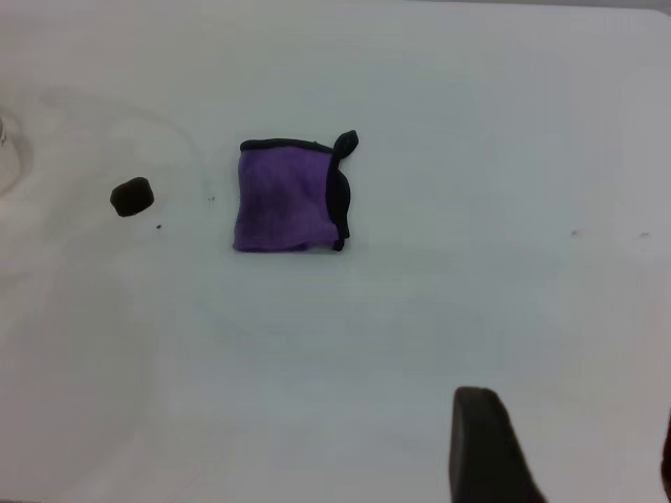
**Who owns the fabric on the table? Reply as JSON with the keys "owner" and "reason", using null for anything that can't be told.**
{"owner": null, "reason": "The photo doesn't show who owns the fabric."}

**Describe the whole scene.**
A mostly empty white tabletop holds a folded piece of purple and black fabric, with a small black block-like object to its left. Part of a white object shows at the left edge, and a dark gripper finger reaches in from the bottom. The surface has a few small specks on it.

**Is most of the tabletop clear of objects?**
Yes, most of it is clear.

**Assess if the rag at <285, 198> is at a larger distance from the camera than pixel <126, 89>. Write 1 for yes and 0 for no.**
0

